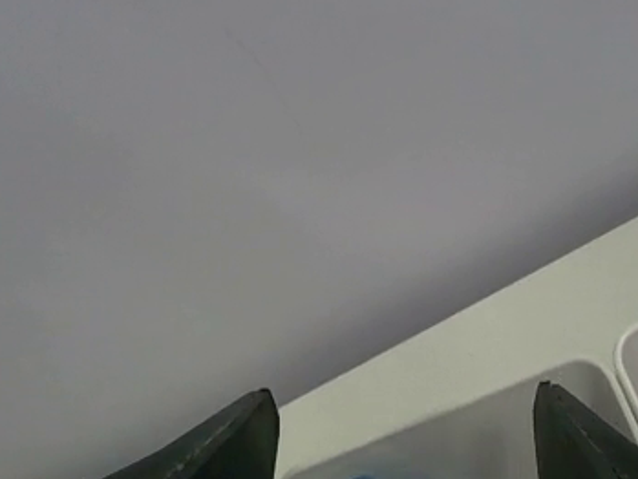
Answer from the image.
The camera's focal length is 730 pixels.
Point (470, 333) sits thirty-eight centimetres from the camera.
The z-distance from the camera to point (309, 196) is thirty-seven centimetres.
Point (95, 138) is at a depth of thirty-three centimetres.
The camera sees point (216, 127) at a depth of thirty-four centimetres.
